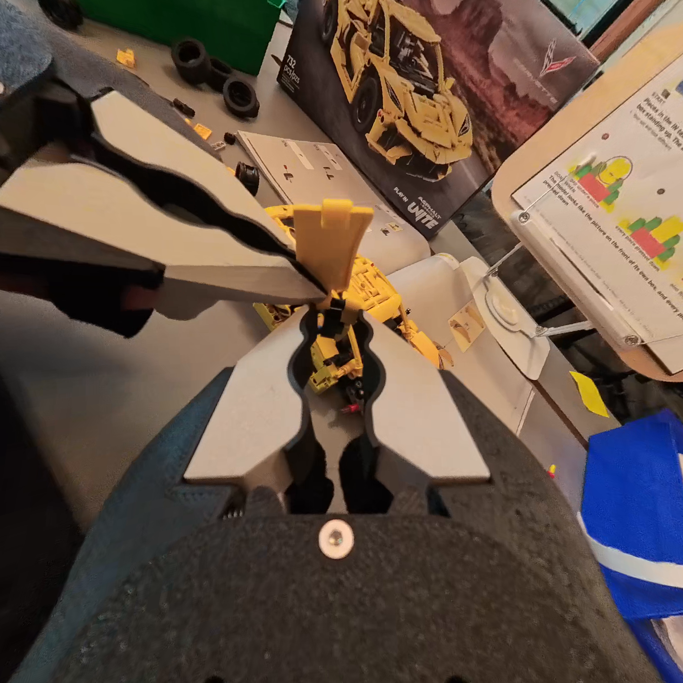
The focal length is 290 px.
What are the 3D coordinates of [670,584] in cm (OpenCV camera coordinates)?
(25.5, 18.8, 22.2)

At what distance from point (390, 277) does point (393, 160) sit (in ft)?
0.790

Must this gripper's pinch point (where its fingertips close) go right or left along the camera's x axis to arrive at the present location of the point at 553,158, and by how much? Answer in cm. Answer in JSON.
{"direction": "right", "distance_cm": 26.2}

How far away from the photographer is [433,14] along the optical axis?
0.360m

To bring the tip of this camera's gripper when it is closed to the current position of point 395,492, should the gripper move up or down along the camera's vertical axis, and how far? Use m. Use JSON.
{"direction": "down", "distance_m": 0.054}

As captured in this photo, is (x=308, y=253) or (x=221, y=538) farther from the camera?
(x=308, y=253)

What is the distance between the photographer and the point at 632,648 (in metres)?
0.041

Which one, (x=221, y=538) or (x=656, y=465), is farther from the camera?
(x=656, y=465)

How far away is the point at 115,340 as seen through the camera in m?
0.197

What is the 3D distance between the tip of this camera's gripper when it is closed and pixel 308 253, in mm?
44

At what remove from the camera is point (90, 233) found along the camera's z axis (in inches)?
3.24

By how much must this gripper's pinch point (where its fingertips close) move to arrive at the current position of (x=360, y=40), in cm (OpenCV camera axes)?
(2.8, -41.6, 25.7)

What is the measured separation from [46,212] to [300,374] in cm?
8.5

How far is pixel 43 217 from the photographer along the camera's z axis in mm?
78

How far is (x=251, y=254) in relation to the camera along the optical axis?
10.8 cm

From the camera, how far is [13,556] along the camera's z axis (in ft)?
0.401

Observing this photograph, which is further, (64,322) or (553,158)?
(553,158)

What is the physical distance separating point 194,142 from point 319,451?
207mm

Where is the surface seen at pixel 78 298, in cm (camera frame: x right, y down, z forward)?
(-9.5, -1.5, 10.4)

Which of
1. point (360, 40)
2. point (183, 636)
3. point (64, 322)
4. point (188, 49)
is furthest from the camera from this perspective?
point (360, 40)

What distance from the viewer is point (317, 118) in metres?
0.492

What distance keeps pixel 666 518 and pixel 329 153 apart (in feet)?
2.012

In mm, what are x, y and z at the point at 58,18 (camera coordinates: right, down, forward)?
(-299, -342, 303)

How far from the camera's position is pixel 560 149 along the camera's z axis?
349mm

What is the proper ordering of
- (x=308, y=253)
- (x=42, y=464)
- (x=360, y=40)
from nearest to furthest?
1. (x=308, y=253)
2. (x=42, y=464)
3. (x=360, y=40)

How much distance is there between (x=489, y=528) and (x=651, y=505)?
408 mm

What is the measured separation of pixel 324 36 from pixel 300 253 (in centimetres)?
52.5
